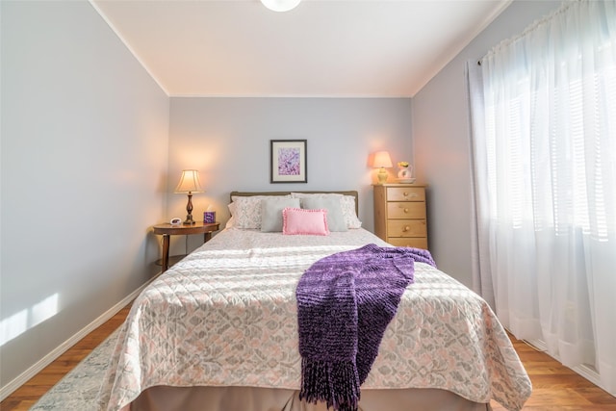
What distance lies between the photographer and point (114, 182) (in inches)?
82.0

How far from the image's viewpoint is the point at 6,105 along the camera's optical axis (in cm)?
123

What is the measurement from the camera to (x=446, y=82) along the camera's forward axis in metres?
2.62

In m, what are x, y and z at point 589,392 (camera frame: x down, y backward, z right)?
(0.97, -1.26, 1.47)

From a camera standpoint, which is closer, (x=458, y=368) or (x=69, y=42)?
(x=458, y=368)

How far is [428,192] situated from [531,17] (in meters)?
1.78

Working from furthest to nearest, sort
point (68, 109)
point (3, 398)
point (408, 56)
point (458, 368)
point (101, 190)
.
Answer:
point (408, 56) > point (101, 190) > point (68, 109) > point (3, 398) > point (458, 368)

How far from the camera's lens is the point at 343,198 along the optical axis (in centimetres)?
288

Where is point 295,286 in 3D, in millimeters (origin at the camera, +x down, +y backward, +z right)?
(354, -1057, -57)

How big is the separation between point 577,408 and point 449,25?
2678 mm

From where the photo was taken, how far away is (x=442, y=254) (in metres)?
2.79

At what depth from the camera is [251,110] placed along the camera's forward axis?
10.7ft

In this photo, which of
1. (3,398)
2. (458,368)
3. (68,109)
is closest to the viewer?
(458,368)

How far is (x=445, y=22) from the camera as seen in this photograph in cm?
203

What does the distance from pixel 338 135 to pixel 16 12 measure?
2.83 metres

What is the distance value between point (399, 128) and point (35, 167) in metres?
3.57

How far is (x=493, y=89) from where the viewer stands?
193cm

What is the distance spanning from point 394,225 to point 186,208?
2640 millimetres

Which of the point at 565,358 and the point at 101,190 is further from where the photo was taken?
the point at 101,190

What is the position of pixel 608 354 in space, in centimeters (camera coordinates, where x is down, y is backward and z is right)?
(74, -120, 150)

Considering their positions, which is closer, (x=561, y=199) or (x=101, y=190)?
(x=561, y=199)

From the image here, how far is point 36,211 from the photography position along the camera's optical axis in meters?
1.39

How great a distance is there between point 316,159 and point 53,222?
258 centimetres
